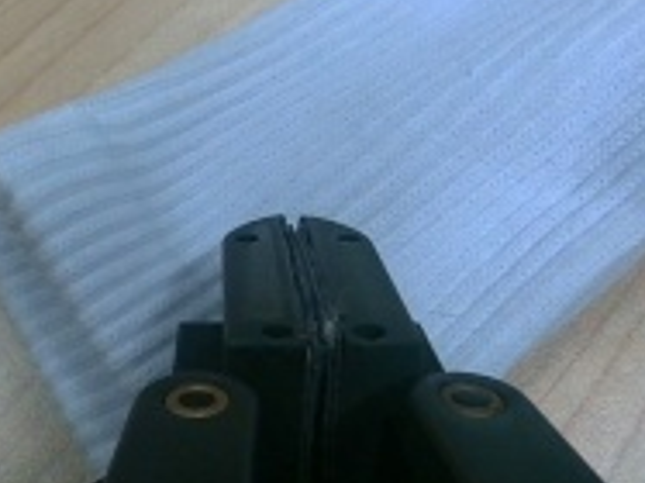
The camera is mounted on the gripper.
closest between the surface at (612, 415) and the surface at (353, 326) - the surface at (353, 326)
camera-to-ribbed cuff near (60, 243) distance - 4 in
camera proximity the surface at (67, 143) vs the surface at (443, 388) - the surface at (443, 388)
the surface at (260, 70) range from camera - 5 in
the surface at (1, 408) z-depth - 4 in
the surface at (629, 412) depth value - 5 in
